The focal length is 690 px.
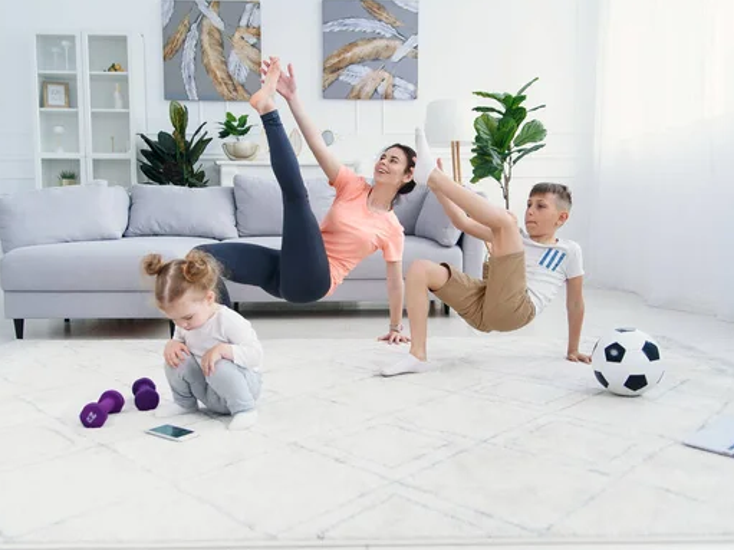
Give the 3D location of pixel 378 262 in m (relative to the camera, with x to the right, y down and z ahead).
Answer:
(0.06, -0.07, 3.66)

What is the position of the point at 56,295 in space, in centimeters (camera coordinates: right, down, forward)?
(-149, 10, 327)

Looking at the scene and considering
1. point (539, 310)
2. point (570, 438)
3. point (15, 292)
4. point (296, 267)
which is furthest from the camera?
point (15, 292)

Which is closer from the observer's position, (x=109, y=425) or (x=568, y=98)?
(x=109, y=425)

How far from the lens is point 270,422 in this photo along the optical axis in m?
1.90

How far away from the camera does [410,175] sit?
257 cm

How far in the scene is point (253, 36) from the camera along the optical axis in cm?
589

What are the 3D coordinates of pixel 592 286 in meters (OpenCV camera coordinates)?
(1.79, 0.09, 5.54)

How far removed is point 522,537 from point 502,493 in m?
0.19

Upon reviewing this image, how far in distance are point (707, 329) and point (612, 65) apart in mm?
2555

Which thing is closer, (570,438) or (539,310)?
(570,438)

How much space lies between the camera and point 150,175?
18.6ft

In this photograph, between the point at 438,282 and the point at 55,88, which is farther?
the point at 55,88

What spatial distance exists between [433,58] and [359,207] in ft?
12.8

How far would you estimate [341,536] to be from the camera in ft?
4.05

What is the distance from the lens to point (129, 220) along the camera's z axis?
13.5ft

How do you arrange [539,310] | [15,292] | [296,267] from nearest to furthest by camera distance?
[296,267] → [539,310] → [15,292]

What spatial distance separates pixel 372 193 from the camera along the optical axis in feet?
8.39

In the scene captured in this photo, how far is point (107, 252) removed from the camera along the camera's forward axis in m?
3.29

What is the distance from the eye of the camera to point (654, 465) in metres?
1.60

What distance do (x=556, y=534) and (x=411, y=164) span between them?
157cm

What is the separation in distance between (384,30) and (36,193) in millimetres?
3439

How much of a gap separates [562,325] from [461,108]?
173 cm
